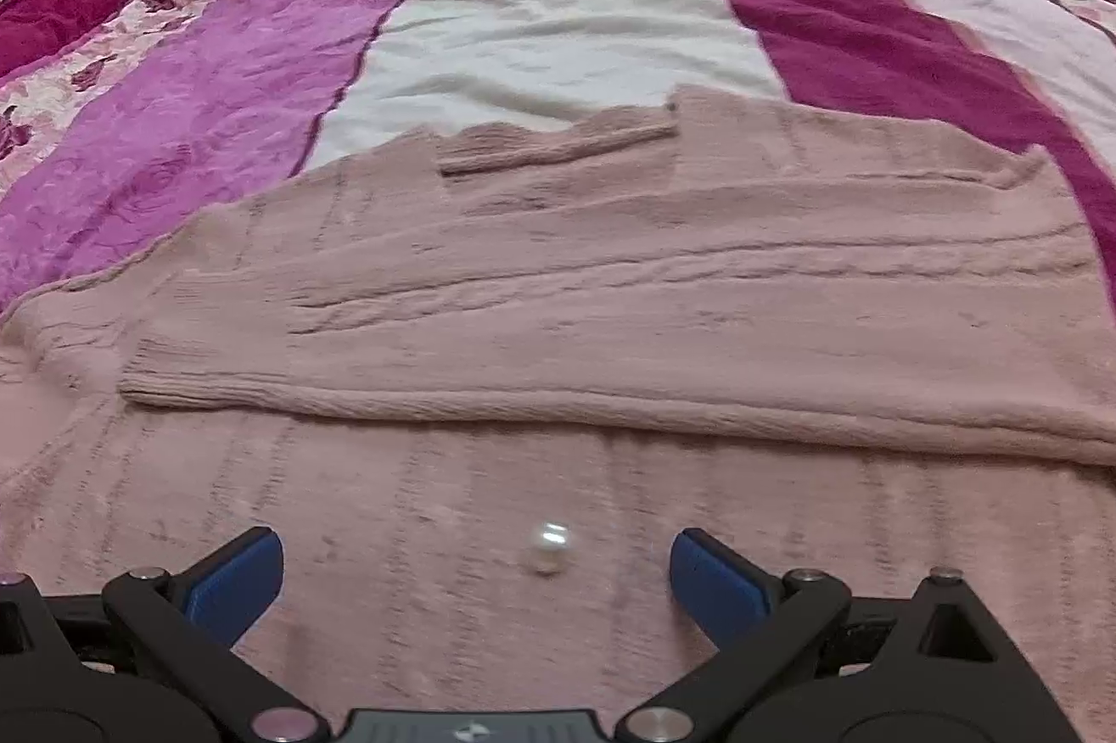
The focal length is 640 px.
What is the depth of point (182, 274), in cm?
31.0
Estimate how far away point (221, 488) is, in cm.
21.0
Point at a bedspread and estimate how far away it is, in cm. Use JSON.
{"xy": [317, 23], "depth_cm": 57.7}
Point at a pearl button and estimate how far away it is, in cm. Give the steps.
Location: (549, 539)
Opposite edges: (547, 574), (553, 522)
Apparent span = sqrt((553 - 547)**2 + (574 - 522)**2) = 52 px
Physical span ~ 1.4 cm
Depth = focal length * physical span / apparent span = 640 * 1.4 / 52 = 17.2 cm
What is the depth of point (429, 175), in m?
0.31
